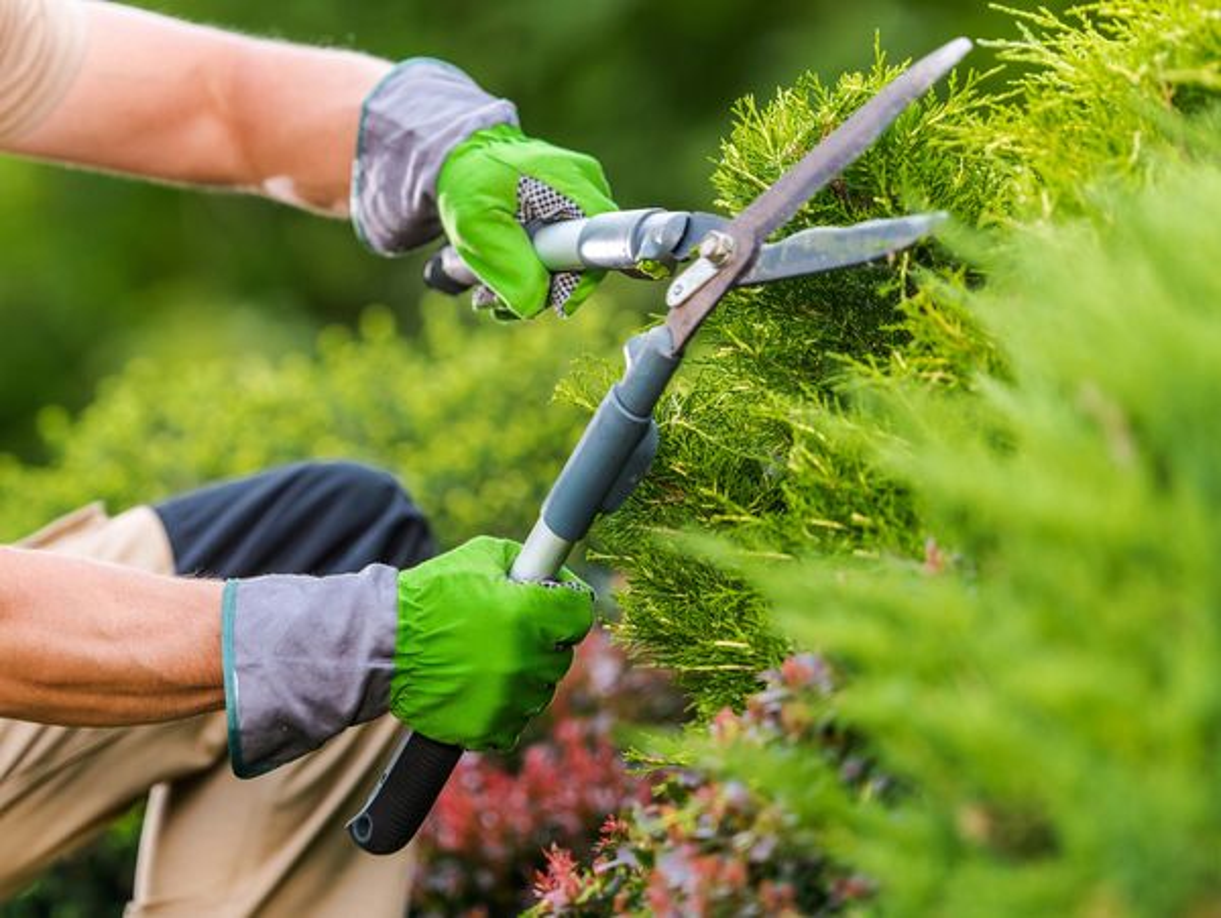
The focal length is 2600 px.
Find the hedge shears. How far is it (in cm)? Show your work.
Position in the image: (654, 363)
Opposite edges: (349, 827), (959, 39)
Apparent size = √((959 − 349)² + (827 − 39)²) = 997 px
True size ≈ 53.2 cm
Distance from the camera = focal length × true size / apparent size = 2600 × 53.2 / 997 = 138.7 cm
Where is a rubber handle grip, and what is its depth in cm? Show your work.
Position in the image: (403, 794)
Opposite edges: (365, 849), (440, 743)
Apparent size = √((440 − 365)² + (849 − 743)²) = 130 px
True size ≈ 7.4 cm
Distance from the camera = focal length × true size / apparent size = 2600 × 7.4 / 130 = 148.0 cm
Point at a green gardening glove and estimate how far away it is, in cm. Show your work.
Position in the image: (393, 652)
Opposite edges: (226, 680), (589, 623)
Apparent size = √((589 − 226)² + (680 − 623)²) = 367 px
True size ≈ 20.1 cm
Distance from the camera = focal length × true size / apparent size = 2600 × 20.1 / 367 = 142.4 cm
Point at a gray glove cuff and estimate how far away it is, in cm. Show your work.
Position in the image: (304, 660)
Opposite edges: (230, 762), (379, 564)
Apparent size = √((379 − 230)² + (762 − 564)²) = 248 px
True size ≈ 13.5 cm
Distance from the camera = focal length × true size / apparent size = 2600 × 13.5 / 248 = 141.5 cm
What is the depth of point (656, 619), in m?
1.49
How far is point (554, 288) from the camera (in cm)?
161.7
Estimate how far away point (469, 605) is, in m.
1.41
